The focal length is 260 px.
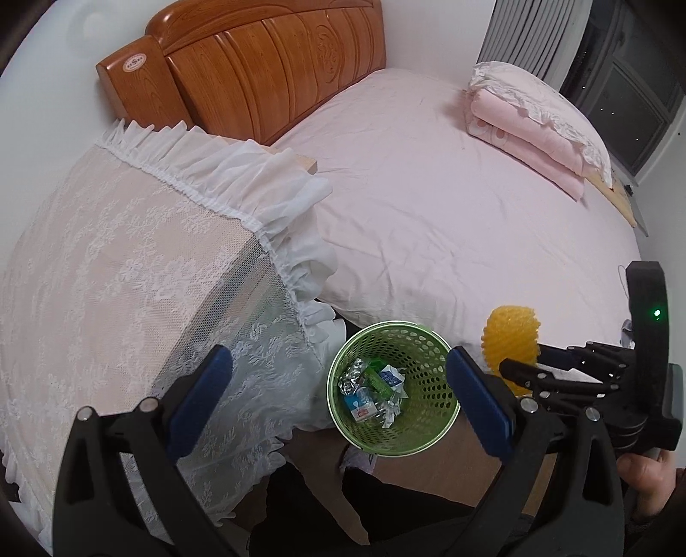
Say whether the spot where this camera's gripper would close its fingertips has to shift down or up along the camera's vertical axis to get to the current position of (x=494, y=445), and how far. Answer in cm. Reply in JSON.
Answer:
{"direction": "down", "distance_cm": 1.8}

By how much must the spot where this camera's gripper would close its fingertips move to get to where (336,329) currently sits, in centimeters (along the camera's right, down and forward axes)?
(-0.4, 7.9, 47.0)

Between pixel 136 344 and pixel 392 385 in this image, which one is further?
pixel 392 385

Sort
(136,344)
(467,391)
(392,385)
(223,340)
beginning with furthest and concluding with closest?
(392,385)
(223,340)
(136,344)
(467,391)

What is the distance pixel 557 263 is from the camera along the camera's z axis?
0.629 m

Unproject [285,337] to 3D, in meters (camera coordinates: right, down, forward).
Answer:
(-0.074, 0.082, 0.360)

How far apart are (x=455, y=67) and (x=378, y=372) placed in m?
1.647

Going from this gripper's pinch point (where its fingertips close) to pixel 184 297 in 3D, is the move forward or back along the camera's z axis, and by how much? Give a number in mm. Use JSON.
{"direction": "forward", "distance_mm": 73}

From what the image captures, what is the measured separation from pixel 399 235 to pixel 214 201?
471 millimetres

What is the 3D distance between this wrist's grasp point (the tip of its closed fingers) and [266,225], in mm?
156

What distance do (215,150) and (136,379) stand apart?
10.75 inches

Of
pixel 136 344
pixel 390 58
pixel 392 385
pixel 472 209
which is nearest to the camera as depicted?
pixel 136 344

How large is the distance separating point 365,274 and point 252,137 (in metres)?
0.521

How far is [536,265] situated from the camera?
0.616 m

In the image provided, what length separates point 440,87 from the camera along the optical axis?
1117 mm

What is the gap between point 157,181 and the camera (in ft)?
0.898

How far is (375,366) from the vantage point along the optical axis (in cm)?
69.2

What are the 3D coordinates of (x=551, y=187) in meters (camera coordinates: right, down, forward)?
(0.919, -0.395, 0.813)

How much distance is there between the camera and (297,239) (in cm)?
30.7

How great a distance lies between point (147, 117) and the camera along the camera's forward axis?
1.241ft

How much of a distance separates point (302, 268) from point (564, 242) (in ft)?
3.044

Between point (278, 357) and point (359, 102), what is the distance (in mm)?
1045

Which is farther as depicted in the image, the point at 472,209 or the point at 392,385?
the point at 472,209

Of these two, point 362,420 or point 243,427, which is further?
point 362,420

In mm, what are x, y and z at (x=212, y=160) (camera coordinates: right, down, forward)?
(-146, -138, 261)

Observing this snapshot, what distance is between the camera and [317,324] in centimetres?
42.6

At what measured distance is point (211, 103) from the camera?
0.475 metres
